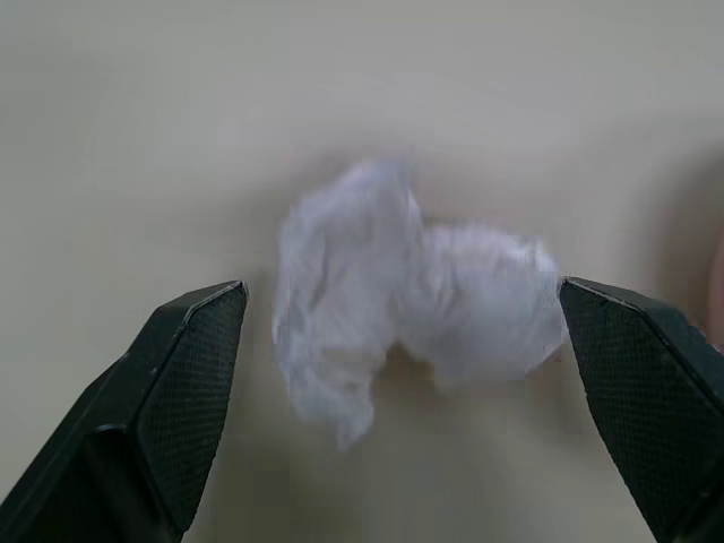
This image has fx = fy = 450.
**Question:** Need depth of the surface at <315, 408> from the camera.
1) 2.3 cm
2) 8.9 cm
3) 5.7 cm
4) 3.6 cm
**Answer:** 2

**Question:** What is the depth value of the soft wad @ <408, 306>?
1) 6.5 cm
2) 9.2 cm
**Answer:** 2

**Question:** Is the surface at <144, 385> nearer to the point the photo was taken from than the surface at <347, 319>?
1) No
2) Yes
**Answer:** 2

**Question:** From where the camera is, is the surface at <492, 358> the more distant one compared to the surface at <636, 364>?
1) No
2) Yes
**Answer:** 2

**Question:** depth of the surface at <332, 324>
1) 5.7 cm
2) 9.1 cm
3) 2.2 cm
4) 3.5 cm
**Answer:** 2

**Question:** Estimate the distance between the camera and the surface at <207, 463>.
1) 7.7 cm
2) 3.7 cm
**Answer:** 1

